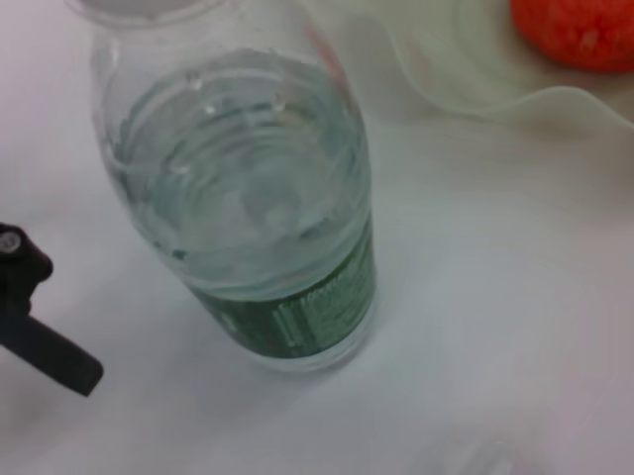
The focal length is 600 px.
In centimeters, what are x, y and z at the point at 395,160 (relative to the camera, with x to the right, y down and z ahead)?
(3.1, -3.4, 26.1)

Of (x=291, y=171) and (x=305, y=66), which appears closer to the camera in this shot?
(x=291, y=171)

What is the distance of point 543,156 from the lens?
25.4 cm

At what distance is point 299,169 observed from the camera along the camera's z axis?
0.419 feet

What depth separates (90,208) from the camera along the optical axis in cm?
26.6

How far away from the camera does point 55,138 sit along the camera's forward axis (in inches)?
11.28

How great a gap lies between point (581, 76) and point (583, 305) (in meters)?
0.107

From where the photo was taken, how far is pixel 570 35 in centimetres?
23.3

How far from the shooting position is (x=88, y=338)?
0.237 m

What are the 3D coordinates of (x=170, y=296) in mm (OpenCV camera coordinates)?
(-61, 23, 242)

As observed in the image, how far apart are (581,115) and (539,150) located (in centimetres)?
2.5

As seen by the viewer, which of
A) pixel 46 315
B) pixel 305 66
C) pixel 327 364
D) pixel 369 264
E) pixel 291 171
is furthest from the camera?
pixel 305 66

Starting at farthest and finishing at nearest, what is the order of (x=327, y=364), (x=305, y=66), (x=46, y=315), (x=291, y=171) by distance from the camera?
(x=305, y=66) → (x=46, y=315) → (x=327, y=364) → (x=291, y=171)

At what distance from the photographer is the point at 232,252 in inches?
5.25

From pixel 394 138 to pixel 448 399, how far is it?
0.380ft

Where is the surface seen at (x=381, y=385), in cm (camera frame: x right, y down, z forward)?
(2.1, 5.3, 21.7)

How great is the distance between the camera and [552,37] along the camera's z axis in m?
0.240

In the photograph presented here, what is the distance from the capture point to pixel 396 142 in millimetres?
266

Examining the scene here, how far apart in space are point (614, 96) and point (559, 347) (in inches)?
4.59

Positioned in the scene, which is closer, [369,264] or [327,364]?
[369,264]

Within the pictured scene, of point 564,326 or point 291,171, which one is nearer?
point 291,171

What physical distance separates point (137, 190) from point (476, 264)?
0.149m

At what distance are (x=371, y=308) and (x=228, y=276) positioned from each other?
8.9cm
